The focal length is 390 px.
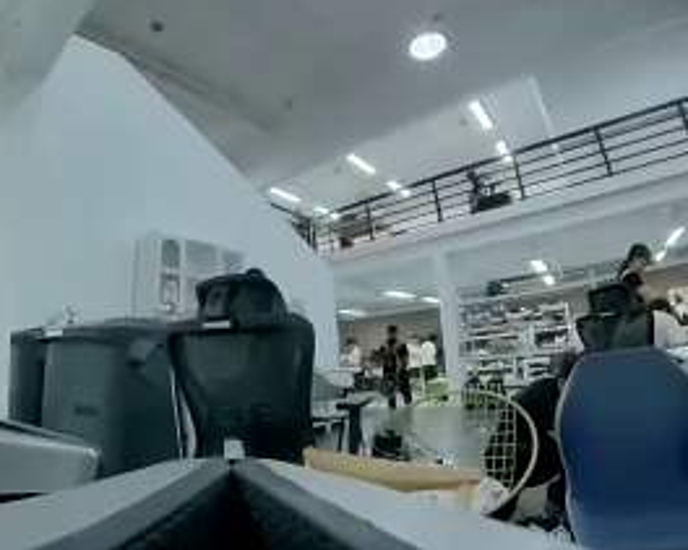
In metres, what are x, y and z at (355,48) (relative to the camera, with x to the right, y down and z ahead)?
(0.318, -3.539, 5.789)

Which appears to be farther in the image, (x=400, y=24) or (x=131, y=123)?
(x=400, y=24)

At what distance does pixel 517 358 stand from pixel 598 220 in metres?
2.14

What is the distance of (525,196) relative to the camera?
566.7cm

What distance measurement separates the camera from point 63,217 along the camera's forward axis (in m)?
2.25

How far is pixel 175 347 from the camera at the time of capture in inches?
46.37

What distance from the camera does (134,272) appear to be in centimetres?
273.1

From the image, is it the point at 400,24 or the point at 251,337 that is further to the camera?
the point at 400,24

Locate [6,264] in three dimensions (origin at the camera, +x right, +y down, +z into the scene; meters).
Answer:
(-1.416, -0.040, 1.274)

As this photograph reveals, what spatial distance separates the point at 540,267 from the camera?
609.0 cm

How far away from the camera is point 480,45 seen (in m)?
5.74

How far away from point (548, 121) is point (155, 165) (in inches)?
221.46

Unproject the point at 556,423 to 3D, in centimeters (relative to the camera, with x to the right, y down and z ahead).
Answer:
(60.9, 40.7, 106.9)

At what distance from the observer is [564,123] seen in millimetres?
5566

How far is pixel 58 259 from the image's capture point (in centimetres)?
217.9

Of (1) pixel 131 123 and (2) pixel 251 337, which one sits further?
(1) pixel 131 123

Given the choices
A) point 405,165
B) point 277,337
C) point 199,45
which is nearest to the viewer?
point 277,337

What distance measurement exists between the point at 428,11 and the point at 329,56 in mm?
1650

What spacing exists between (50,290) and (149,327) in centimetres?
130.6

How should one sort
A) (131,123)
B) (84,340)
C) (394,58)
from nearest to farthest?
1. (84,340)
2. (131,123)
3. (394,58)

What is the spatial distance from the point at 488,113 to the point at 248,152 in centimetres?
430.3

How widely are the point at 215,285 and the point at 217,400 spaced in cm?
37.4

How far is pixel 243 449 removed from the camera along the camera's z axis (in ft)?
3.51
